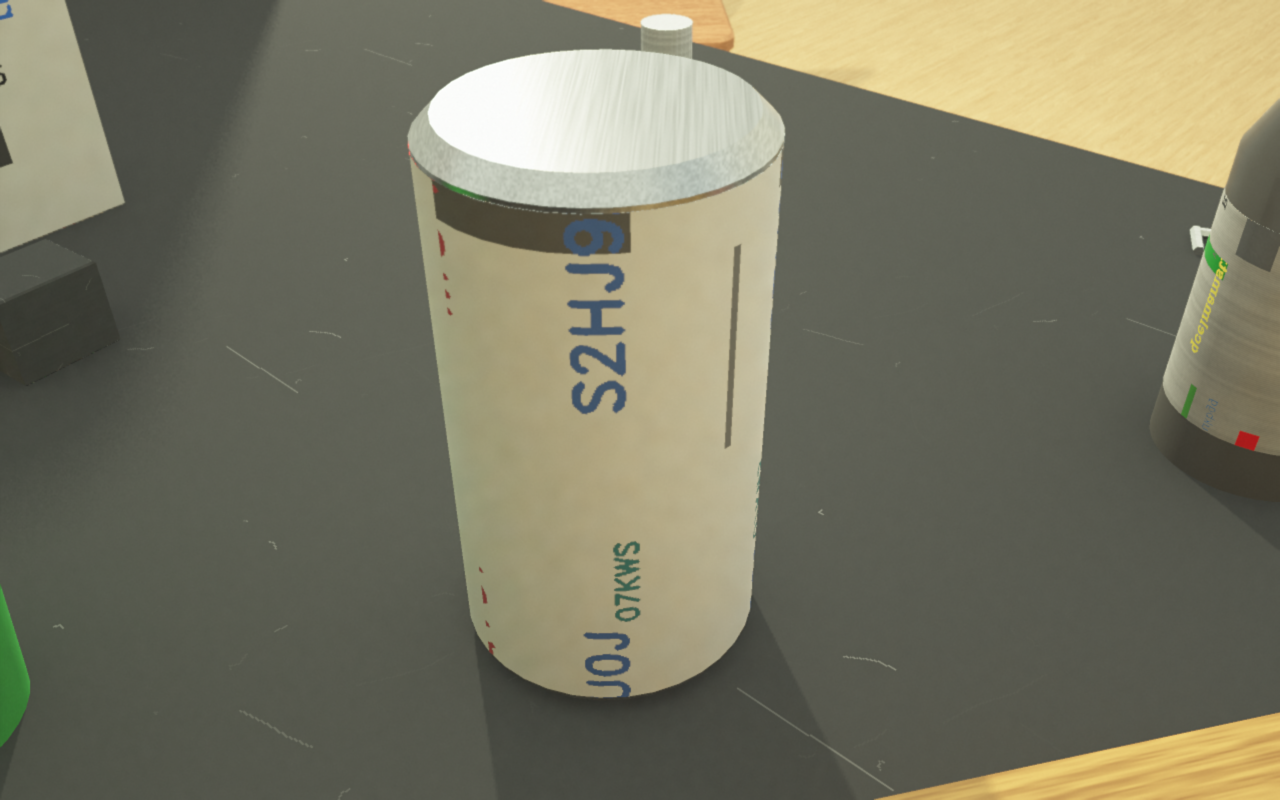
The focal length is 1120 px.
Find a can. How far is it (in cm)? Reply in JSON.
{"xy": [602, 355], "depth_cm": 18.6}
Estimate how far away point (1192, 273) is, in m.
0.39
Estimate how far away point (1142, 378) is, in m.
0.34
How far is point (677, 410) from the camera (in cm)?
19.7
